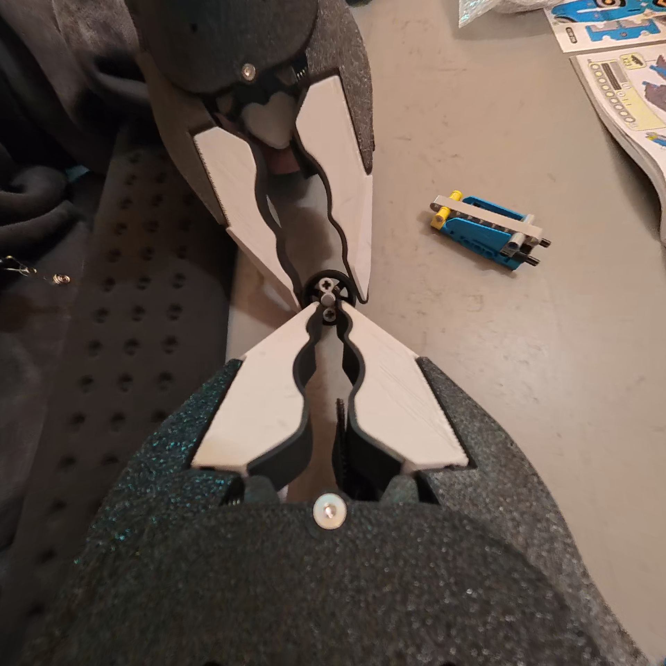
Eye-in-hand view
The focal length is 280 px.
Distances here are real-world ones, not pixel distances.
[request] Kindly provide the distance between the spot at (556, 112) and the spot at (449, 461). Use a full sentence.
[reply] Measured point to point, the spot at (556, 112) and the spot at (449, 461) are 0.305 metres apart.
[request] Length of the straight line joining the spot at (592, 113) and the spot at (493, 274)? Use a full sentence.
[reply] The straight-line distance between the spot at (592, 113) and the spot at (493, 274) is 0.171 metres.
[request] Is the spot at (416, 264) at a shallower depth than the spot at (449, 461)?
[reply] nope
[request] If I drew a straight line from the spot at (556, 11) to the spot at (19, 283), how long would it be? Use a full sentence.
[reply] The spot at (19, 283) lies at a distance from the spot at (556, 11) of about 0.539 metres.
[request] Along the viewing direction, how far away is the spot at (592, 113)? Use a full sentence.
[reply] The spot at (592, 113) lies at roughly 0.223 metres from the camera.
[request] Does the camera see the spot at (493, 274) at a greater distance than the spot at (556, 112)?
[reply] nope
